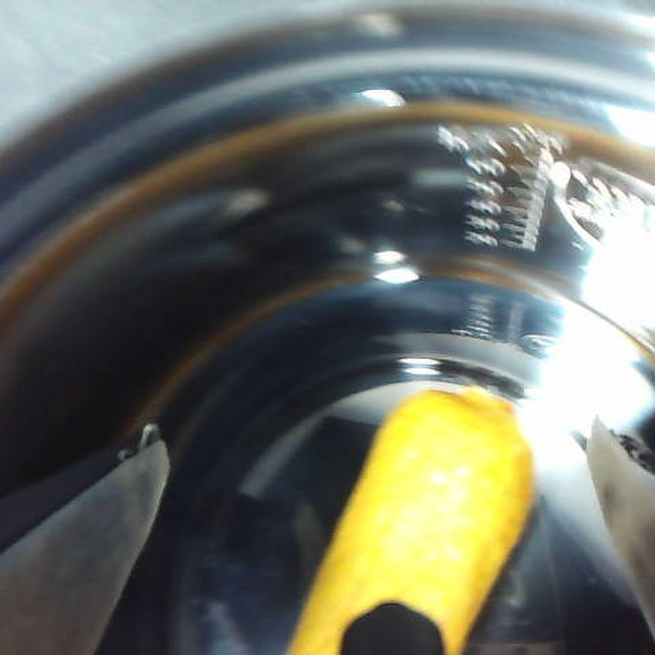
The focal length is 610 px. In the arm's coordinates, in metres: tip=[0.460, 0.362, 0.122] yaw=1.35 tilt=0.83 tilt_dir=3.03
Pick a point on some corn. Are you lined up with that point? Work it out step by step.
Corn: at (431, 513)
Spot straight below the gripper: (388, 461)
Offset right in the image: about 0.011 m
Offset up in the image: about -0.020 m
Image right, in the arm's axes = (cos(yaw), sin(yaw)) = (cos(1.35), sin(1.35)) = (0.219, 0.976)
Image up, in the arm's axes = (-sin(yaw), cos(yaw)) = (-0.976, 0.219)
Move = offset right * image right + offset up * image up = 0.011 * (0.219, 0.976) + (-0.020) * (-0.976, 0.219) = (0.022, 0.006) m
Target = tip + move = (0.460, 0.362) + (0.022, 0.006) = (0.482, 0.368) m
Length of the move = sqrt(0.022^2 + 0.006^2) = 0.023 m
Lined up (within 0.02 m)? 0.023 >= 0.02, so no
